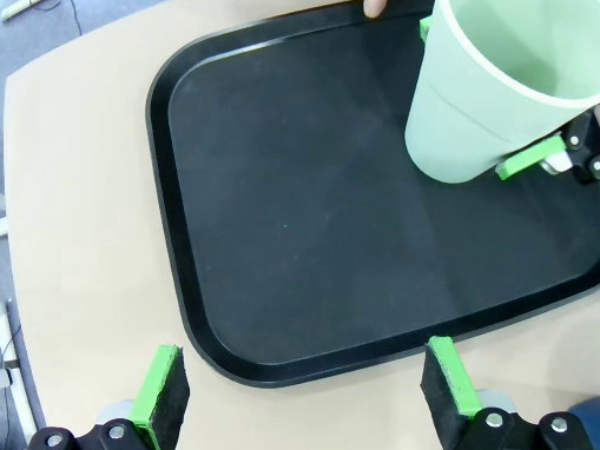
how far away is the surface at [532, 321] from the camera in this shot
Use centimetres. A rough figure will do.
About 28cm from the camera.

how far away is the surface at [246, 101] from the camera in this shot
Use centimetres. A rough figure will do.
About 31cm from the camera.

how far away is the surface at [578, 93] from the camera in this shot
Use centimetres. A rough figure will do.
About 17cm from the camera.

how far away is the surface at [228, 229] from the camera in this shot
Use centimetres. A rough figure will do.
About 30cm from the camera.

how far away is the surface at [57, 105] from the camera in this shot
Use centimetres. A rough figure will do.
About 33cm from the camera.

